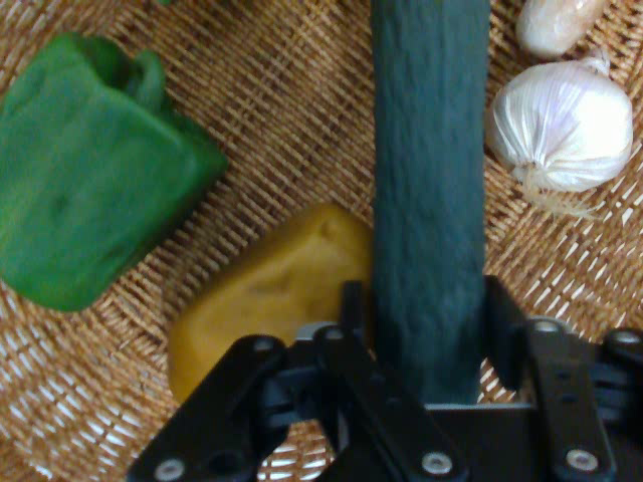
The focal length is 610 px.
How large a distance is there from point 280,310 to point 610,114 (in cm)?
12.8

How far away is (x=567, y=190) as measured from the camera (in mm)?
224

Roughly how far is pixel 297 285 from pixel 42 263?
81mm

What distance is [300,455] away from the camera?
0.823ft

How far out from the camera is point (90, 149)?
187 millimetres

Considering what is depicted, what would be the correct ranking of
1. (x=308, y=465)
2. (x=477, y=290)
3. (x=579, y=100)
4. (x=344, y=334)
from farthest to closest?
(x=308, y=465) → (x=579, y=100) → (x=477, y=290) → (x=344, y=334)

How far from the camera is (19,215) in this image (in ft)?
0.625

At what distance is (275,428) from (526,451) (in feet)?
0.193

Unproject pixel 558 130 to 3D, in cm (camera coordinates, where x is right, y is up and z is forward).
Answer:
(8.0, 3.7, 20.7)

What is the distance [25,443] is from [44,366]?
3.4cm

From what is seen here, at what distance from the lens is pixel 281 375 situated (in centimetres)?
14.0

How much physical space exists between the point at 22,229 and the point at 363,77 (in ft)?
0.457

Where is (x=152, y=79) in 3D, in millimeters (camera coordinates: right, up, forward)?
(-57, 54, 206)

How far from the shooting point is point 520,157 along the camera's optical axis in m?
0.216

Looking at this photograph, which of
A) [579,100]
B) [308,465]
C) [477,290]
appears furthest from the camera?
[308,465]

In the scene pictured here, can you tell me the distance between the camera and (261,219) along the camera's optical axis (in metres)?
0.254

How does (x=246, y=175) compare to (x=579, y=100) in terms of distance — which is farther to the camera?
(x=246, y=175)

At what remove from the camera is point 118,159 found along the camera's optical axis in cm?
18.8

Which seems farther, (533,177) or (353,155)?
(353,155)

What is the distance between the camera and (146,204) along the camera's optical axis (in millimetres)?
192

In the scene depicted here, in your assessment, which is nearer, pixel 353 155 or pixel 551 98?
pixel 551 98

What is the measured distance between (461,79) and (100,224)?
0.383ft

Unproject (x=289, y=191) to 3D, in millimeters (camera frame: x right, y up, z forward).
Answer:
(-14, 21, 254)
